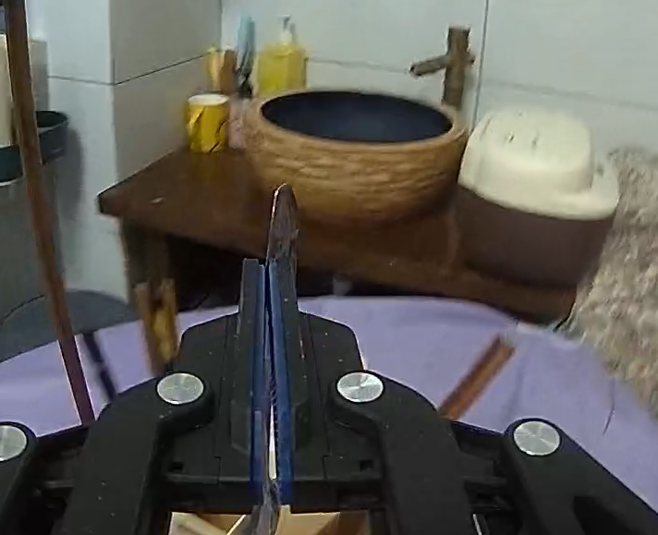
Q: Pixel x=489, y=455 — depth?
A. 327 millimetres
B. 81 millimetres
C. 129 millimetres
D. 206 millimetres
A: B
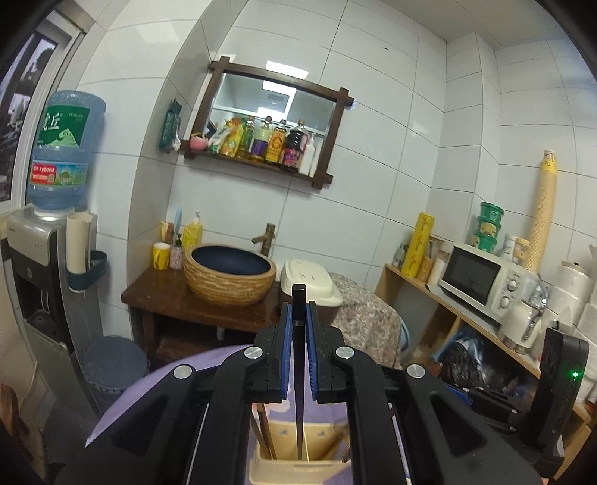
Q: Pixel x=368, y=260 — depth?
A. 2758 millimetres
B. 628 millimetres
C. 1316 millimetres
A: C
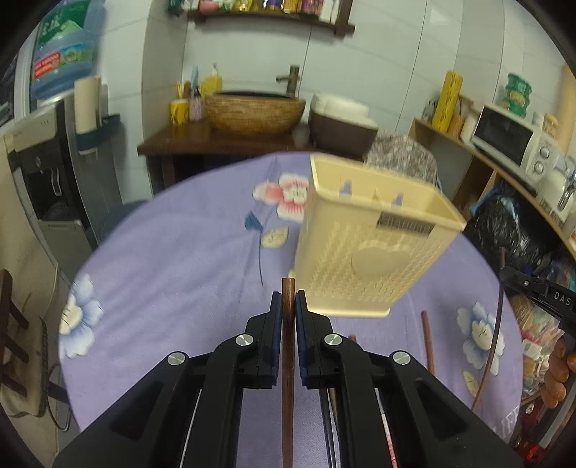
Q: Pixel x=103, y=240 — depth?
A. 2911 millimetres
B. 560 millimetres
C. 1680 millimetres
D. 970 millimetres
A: B
